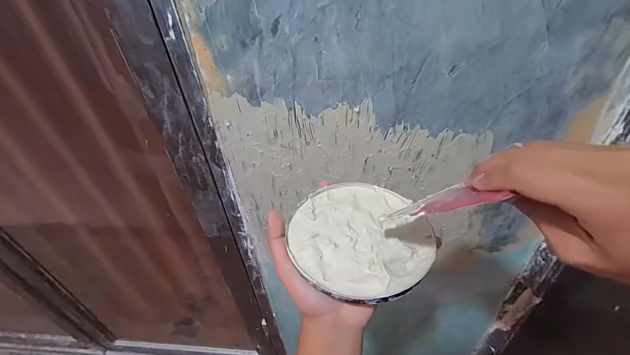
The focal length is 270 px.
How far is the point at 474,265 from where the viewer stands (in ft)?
1.857

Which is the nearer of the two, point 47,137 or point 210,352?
point 47,137

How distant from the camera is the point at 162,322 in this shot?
1401mm

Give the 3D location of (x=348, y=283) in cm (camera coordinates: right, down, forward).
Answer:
(3.0, 9.5, 24.5)

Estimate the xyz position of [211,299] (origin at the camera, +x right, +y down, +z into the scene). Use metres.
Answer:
(-0.501, 0.590, 1.327)

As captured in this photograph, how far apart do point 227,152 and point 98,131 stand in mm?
489

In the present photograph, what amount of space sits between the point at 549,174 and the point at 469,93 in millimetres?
259

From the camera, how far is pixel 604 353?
490 mm

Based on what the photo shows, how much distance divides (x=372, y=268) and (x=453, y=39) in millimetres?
292

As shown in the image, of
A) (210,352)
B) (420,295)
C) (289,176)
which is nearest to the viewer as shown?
(289,176)

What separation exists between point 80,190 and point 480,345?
129.2 cm

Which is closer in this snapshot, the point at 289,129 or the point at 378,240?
the point at 378,240

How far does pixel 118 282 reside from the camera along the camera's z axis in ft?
3.652

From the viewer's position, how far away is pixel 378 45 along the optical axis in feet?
1.150

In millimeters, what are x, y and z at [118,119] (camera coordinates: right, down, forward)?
(-519, -152, 724)

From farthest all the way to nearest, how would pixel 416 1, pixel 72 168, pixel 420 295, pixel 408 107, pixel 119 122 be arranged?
pixel 72 168 > pixel 119 122 > pixel 420 295 > pixel 408 107 > pixel 416 1

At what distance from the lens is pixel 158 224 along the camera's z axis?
0.962m

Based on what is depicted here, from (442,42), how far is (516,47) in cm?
8.9

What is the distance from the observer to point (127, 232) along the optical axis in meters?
1.061

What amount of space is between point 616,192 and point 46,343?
1.716m

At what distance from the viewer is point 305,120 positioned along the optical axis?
42.1cm

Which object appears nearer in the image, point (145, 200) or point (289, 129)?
point (289, 129)

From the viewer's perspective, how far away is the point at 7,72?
2.278 ft
